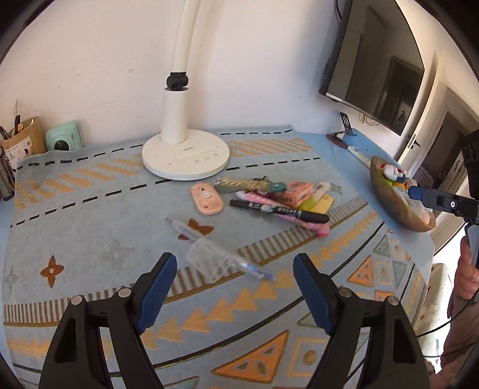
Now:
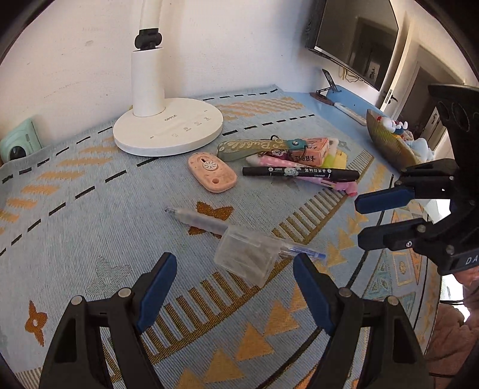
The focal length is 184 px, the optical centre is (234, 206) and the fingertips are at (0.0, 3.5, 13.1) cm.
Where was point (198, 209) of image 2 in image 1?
[189, 223]
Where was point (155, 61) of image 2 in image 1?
[181, 100]
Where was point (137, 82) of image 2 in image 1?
[165, 116]
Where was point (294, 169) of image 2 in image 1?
[269, 207]
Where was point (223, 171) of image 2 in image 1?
[214, 200]
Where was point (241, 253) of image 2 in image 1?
[209, 259]
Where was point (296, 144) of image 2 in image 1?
[277, 187]
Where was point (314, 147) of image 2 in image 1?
[294, 191]
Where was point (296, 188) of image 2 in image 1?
[270, 222]
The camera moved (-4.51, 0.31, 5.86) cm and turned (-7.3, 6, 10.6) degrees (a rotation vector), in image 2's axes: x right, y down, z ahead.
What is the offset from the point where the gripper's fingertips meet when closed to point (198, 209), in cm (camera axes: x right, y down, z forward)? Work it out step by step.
Match in image 1: (189, 223)
Lens distortion: small
With the camera's turn undone = (189, 223) rotated by (7.3, -6, -10.6) degrees = (170, 210)
Disparity in x = 170 - 198 = -28 px
Pixels from centre = 170 - 234 = -64 px
Depth = (focal length * move right - pixels from centre * move ahead) / disparity = (184 * (-4.51) - (-64) * 5.86) / (-28) = (-829.84 - (-375.04)) / (-28) = -454.8 / (-28) = 16.2 cm
Right of the camera = (x - centre x) * depth / focal length = (198 - 234) * 16.2 / 184 = -3.2 cm
Down from the camera = (y - centre y) * depth / focal length = (209 - 206) * 16.2 / 184 = 0.3 cm
From the fingertips = (right, down, depth) - fingertips = (-3.2, 0.3, 16.2) - (0.0, 3.5, 13.1) = (-3.2, -3.2, 3.1) cm
Between the fingers? no
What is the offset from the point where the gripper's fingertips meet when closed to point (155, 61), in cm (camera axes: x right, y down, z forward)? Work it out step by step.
Match in image 1: (181, 100)
Lens distortion: too large to triangulate
Depth by eye ~ 16.2 cm
Right of the camera ~ -10.0 cm
Down from the camera ~ -18.3 cm
From the fingertips = (right, down, depth) - fingertips = (-10.0, -18.3, 16.2) - (0.0, 3.5, 13.1) = (-10.0, -21.8, 3.1) cm
Between the fingers? no
